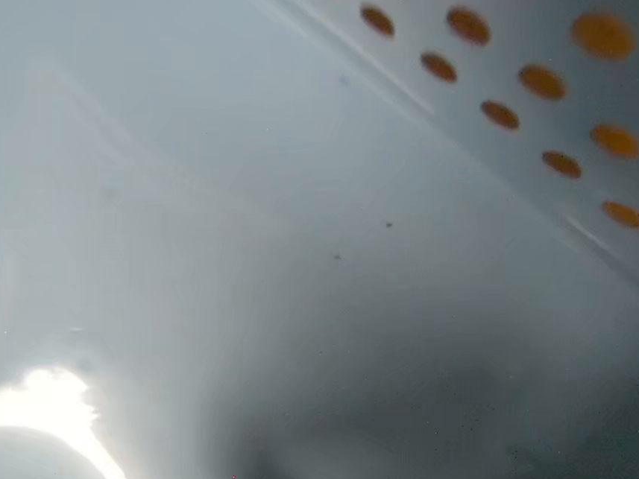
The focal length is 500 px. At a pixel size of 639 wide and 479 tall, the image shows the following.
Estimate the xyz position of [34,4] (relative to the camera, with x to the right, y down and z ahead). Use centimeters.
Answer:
(-7.4, -5.6, 12.7)

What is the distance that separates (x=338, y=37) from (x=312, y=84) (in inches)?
0.46

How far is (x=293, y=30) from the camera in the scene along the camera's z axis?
0.129 m

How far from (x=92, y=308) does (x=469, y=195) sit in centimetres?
10.1

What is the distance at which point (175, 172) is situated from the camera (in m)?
0.131

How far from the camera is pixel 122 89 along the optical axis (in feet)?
0.422

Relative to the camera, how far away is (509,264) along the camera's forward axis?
0.133 metres

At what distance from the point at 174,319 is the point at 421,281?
0.216ft

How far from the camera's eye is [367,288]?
135mm

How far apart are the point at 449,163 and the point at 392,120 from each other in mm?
17

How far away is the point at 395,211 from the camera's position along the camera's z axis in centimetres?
13.3

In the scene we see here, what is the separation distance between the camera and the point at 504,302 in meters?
0.134

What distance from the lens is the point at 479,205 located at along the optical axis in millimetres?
132

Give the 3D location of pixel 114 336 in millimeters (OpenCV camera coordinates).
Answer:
(-56, 25, 127)

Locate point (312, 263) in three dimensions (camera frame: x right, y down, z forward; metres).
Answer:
(-0.003, 0.006, 0.134)

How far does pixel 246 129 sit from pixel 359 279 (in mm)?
47

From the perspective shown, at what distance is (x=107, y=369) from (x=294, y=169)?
2.78 inches

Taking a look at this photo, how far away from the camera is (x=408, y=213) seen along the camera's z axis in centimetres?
13.3
